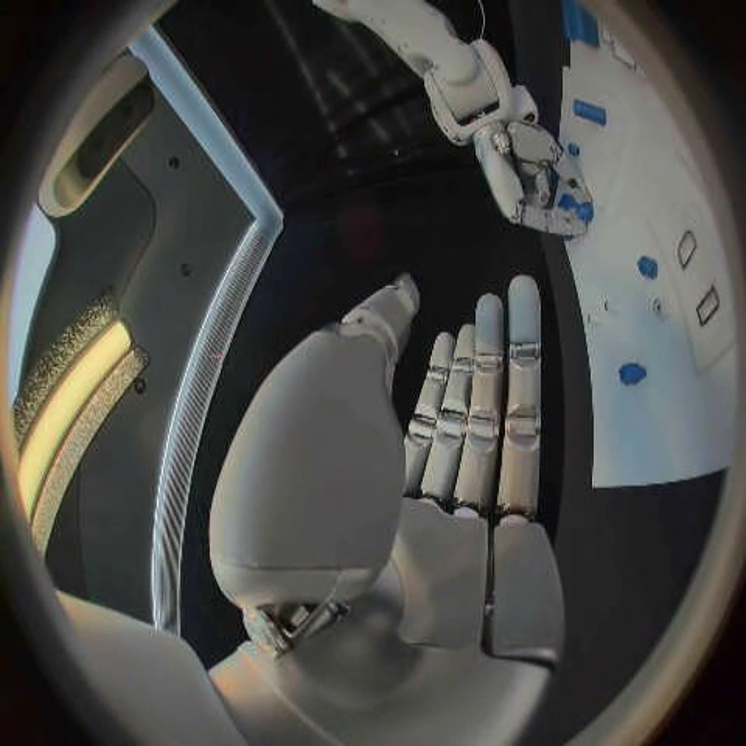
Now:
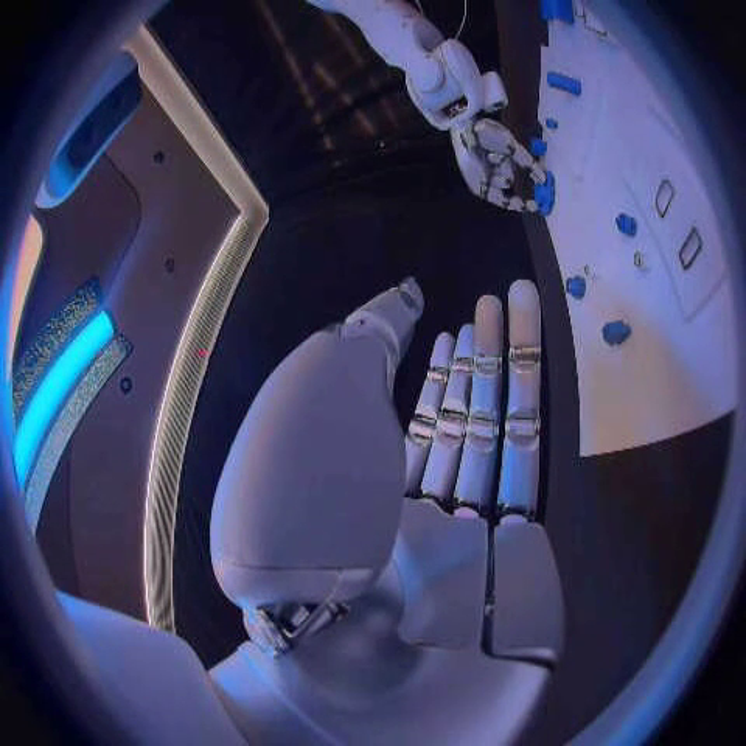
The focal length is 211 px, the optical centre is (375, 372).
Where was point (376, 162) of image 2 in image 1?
[391, 171]
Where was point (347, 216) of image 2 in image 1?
[361, 226]
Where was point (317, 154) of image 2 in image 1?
[331, 162]
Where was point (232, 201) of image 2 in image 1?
[247, 207]
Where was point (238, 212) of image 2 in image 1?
[253, 218]
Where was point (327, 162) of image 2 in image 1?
[341, 170]
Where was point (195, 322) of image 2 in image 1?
[208, 327]
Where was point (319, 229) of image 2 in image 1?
[333, 238]
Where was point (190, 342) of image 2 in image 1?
[203, 347]
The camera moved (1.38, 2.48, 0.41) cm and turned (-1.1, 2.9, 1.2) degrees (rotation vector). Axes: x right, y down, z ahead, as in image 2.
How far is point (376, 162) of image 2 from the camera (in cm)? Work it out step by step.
Match in image 1: (391, 171)
Lens distortion: small
Without the rotation = (391, 171) rotated by (1.1, -2.9, -1.2) degrees = (376, 163)
Disparity in y = 163 − 162 = 1 px, too small to triangulate
Depth by eye ≈ 108.7 cm
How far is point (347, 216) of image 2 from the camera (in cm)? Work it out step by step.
Match in image 1: (361, 226)
Lens distortion: too large to triangulate
Depth by eye ≈ 106.5 cm
